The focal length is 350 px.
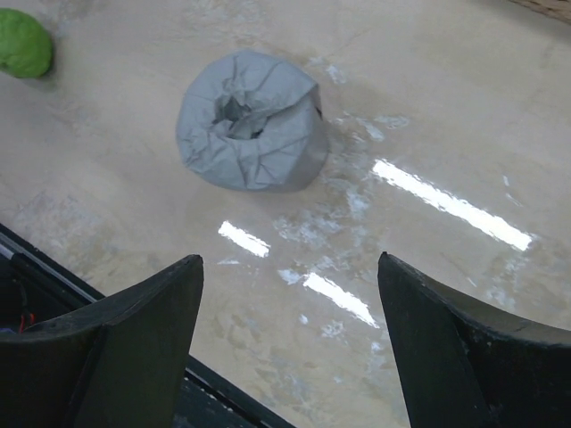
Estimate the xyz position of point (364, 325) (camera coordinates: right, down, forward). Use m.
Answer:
(0.072, 0.107, 0.353)

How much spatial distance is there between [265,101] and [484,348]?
21.5 cm

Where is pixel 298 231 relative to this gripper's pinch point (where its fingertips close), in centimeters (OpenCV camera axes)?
(0.7, -0.6, 21.6)

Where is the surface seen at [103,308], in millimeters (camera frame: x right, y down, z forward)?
(-48, 23, 88)

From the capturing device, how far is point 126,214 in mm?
411

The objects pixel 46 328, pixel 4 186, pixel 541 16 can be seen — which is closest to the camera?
pixel 46 328

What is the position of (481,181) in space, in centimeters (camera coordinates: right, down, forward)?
(17.6, -3.6, 32.6)

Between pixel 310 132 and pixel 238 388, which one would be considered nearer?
pixel 310 132

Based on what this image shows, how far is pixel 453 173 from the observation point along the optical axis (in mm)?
331

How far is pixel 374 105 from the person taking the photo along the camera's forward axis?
1.132 ft

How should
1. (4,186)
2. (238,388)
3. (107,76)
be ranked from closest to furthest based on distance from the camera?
(238,388), (107,76), (4,186)

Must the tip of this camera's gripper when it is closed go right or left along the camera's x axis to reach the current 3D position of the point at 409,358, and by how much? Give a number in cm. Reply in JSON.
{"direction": "right", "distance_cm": 3.8}

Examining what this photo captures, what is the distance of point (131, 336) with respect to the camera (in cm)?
8.4

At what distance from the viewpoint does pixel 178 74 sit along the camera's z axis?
0.39 m

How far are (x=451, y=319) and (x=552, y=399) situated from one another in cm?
2.7

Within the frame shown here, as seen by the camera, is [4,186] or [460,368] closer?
[460,368]

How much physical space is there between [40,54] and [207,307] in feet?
1.13

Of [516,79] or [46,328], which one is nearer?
[46,328]

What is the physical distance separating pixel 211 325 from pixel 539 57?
0.42 meters

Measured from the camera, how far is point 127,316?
0.08 metres

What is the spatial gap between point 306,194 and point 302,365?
179 millimetres

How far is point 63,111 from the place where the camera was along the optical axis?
16.76 inches

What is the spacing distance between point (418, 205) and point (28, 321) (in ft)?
1.58

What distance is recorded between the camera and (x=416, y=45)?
0.34 metres

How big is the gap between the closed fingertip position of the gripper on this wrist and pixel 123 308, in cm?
7.4

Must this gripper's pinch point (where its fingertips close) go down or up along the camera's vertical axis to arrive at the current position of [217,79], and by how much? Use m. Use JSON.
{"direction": "up", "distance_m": 0.120}

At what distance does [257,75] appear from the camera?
0.806ft
